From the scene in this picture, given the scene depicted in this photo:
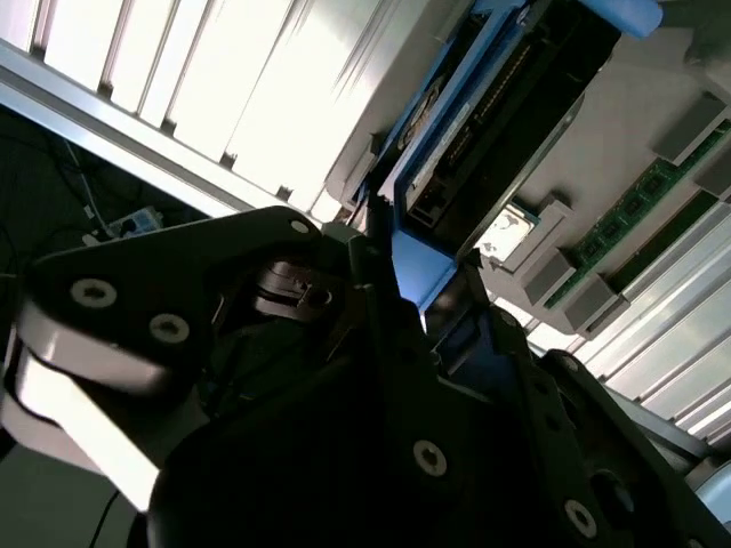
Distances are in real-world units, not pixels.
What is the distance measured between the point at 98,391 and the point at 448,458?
0.172ft

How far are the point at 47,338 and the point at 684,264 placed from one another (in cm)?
34.7

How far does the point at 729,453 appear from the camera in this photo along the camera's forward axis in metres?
0.374

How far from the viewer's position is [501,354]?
0.337 feet

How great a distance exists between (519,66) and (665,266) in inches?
9.46

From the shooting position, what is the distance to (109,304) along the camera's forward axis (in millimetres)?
68

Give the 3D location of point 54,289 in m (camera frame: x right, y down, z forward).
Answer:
(-0.045, 0.003, 0.066)

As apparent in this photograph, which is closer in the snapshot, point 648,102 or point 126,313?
point 126,313

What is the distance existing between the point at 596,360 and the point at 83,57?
393 millimetres

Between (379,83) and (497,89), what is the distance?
0.138 meters

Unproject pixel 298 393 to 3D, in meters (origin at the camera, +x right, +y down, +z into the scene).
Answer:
(-0.011, 0.020, 0.075)

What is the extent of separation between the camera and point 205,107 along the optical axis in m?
0.264

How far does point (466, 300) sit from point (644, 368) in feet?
0.953

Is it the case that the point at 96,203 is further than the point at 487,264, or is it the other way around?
the point at 96,203

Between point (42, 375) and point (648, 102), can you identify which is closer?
point (42, 375)

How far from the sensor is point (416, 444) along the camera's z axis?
0.215 feet

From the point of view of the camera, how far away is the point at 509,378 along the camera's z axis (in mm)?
95

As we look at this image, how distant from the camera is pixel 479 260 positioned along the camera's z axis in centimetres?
13.6

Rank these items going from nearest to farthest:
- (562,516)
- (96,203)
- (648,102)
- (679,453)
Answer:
(562,516) < (648,102) < (679,453) < (96,203)

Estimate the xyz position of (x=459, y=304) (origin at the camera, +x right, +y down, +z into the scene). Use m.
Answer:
(0.027, 0.009, 0.126)

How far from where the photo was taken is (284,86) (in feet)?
0.838

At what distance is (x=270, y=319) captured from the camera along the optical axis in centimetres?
10.6

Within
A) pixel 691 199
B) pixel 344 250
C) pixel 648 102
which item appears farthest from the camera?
pixel 691 199
